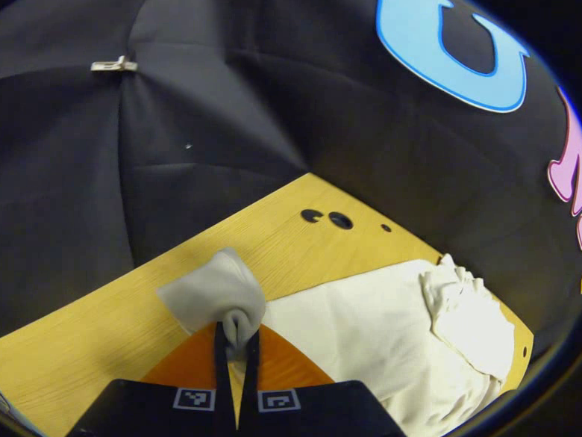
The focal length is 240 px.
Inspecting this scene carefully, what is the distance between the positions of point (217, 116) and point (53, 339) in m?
0.543

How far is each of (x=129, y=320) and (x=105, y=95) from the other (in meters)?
0.488

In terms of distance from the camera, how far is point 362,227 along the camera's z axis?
468mm

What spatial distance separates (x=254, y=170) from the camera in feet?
1.864

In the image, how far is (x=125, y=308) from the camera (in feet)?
0.611

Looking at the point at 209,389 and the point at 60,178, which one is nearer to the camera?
the point at 209,389

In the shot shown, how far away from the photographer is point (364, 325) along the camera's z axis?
0.263 metres

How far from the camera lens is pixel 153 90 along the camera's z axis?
383 millimetres

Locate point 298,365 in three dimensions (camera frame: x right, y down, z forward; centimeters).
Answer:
(0.8, 7.5, 9.0)

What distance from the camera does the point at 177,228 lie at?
1.891ft

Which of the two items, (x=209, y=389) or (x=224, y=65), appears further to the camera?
(x=224, y=65)

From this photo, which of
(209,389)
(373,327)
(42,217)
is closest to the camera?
(209,389)

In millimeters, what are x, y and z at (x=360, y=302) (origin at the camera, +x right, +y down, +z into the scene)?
(97, 124, 291)

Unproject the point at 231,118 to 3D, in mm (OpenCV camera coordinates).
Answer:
(-123, -258, 484)

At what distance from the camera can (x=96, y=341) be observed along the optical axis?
0.462 ft

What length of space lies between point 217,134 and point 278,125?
5.59 inches

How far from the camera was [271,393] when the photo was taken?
6.4 cm

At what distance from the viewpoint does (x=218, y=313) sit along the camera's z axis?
0.437 feet

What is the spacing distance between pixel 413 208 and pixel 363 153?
6.85 inches

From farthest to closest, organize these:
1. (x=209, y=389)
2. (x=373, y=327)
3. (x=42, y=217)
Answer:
(x=42, y=217)
(x=373, y=327)
(x=209, y=389)

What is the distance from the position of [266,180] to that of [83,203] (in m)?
0.458

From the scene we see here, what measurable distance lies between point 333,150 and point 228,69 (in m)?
0.311

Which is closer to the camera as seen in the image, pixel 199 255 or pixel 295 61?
pixel 199 255
